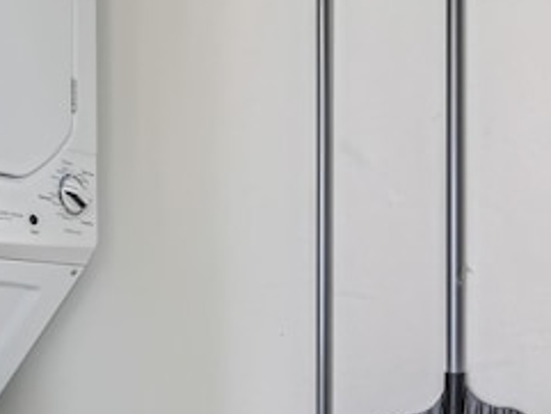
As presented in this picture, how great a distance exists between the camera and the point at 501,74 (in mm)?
989

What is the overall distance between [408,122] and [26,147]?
1.78 ft

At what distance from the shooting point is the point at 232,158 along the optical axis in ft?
3.75

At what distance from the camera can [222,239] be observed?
113 cm

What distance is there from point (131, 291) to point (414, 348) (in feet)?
1.66

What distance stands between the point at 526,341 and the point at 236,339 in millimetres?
488

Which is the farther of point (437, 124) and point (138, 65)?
point (138, 65)

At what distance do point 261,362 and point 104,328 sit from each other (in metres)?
0.29

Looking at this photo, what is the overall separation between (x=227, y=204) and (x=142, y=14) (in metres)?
0.36

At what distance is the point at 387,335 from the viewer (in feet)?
3.29

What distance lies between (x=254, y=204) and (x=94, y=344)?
0.38 m

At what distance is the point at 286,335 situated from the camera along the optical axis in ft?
3.50

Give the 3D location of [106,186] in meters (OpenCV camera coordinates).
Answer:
(-0.27, -0.03, 1.22)

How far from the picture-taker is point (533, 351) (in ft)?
3.00

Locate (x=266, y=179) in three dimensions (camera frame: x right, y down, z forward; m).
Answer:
(-0.01, -0.04, 1.11)

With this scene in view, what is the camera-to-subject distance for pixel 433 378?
3.16 ft

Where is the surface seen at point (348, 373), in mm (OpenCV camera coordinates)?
(120, 276, 1015)

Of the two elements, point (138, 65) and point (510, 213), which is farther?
point (138, 65)

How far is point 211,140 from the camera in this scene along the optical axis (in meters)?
1.16

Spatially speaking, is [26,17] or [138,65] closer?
[26,17]

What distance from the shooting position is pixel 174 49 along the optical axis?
1204 mm
